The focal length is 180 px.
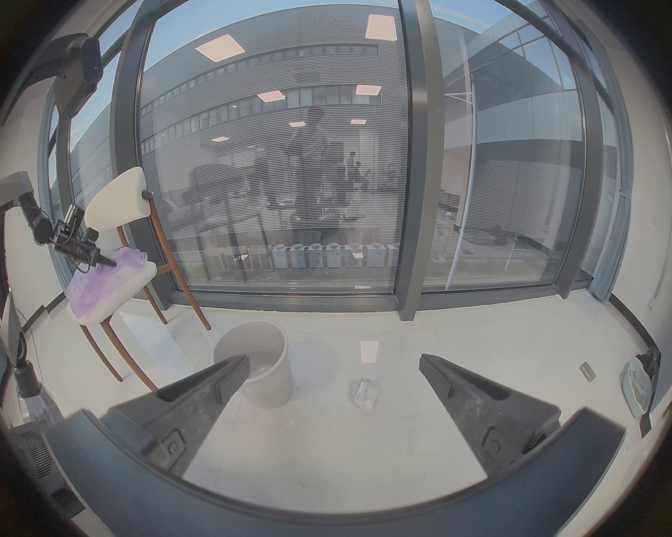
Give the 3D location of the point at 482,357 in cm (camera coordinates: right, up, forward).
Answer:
(60.0, -35.3, 56.6)

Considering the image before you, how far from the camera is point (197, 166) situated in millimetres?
624

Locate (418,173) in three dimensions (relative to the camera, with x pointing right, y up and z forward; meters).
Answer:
(0.289, 0.338, 0.549)

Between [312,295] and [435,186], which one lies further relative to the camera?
[312,295]

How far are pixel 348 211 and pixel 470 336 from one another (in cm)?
77.2

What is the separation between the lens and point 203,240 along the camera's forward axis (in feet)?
2.55

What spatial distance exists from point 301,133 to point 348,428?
3.343ft

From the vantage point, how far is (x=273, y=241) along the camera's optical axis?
0.78m

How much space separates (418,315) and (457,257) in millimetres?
355

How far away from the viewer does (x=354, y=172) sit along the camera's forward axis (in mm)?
654

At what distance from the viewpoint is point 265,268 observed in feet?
2.77

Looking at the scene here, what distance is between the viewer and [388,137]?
0.57 metres

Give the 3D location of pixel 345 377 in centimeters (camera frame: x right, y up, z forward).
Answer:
(3.4, -37.4, 57.5)

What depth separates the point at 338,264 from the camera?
0.82m

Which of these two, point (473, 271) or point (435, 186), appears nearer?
point (435, 186)

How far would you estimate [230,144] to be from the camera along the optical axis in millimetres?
594

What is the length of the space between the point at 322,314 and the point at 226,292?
1.770 ft

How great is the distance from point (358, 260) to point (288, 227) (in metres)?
0.34

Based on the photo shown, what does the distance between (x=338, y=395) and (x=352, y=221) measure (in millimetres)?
651

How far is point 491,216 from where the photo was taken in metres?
0.70

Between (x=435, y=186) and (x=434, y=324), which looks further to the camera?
(x=434, y=324)
